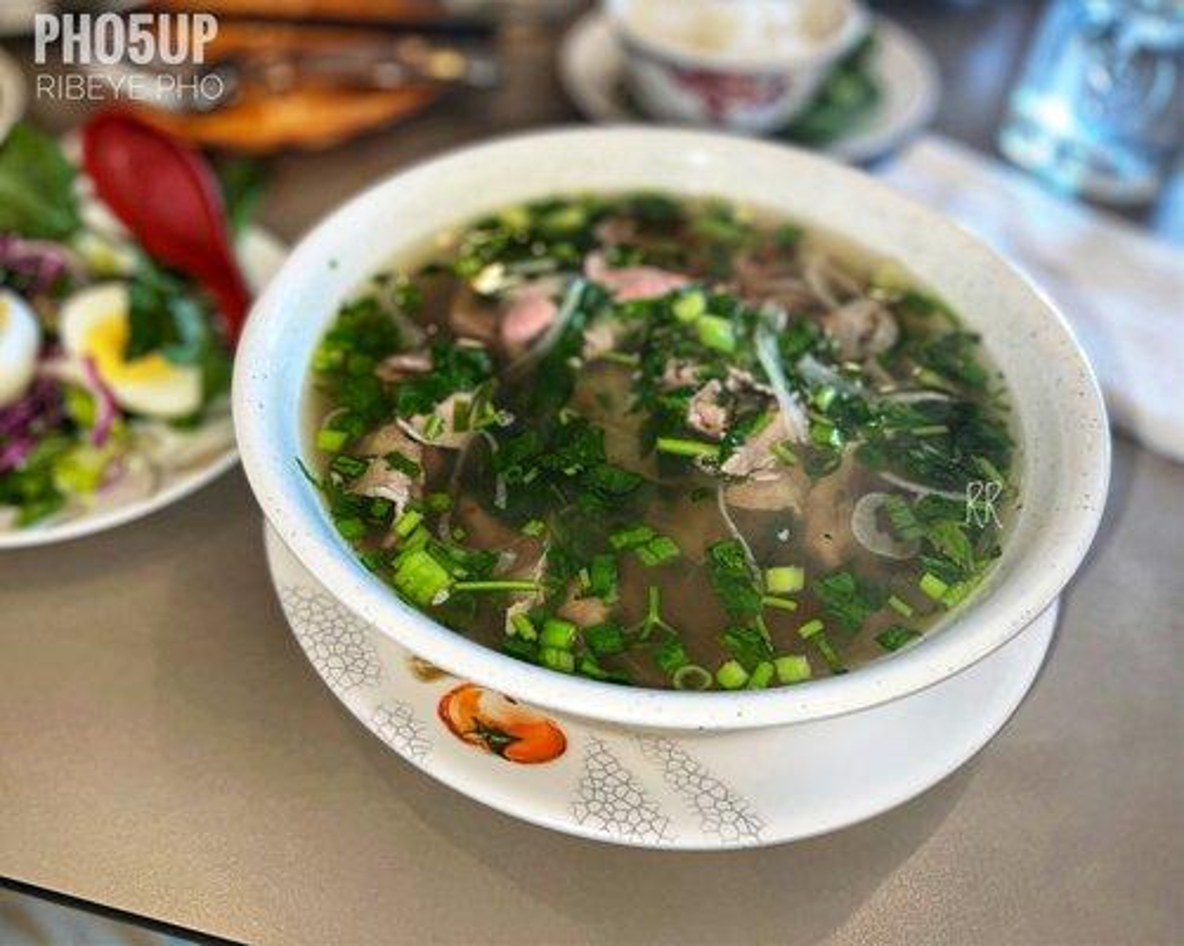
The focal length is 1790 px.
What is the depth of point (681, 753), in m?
0.437
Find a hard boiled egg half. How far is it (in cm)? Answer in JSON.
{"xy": [109, 360], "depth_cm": 54.9}
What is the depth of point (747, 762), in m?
0.435
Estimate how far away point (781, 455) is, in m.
0.470
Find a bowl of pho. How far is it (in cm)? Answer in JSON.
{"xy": [667, 426], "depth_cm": 47.6}
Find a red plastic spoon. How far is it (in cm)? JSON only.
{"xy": [166, 204], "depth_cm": 57.0}
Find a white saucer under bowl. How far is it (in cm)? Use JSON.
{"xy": [655, 762], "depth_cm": 43.5}
